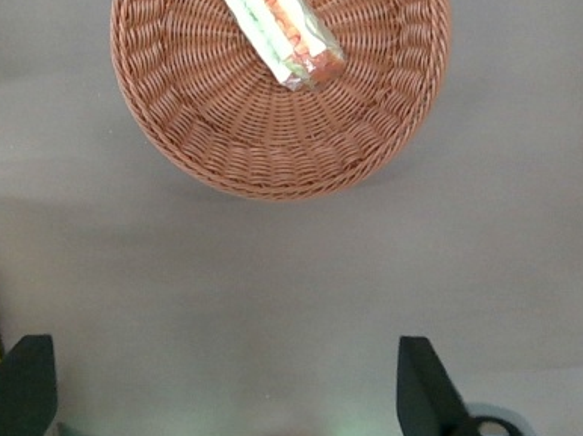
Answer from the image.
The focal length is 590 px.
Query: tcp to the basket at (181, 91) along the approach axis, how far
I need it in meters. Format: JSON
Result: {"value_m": 0.415}
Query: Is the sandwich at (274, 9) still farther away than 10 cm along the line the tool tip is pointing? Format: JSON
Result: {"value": true}
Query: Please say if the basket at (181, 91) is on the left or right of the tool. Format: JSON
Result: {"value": "left"}
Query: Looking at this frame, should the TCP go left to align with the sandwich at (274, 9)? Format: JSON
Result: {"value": false}
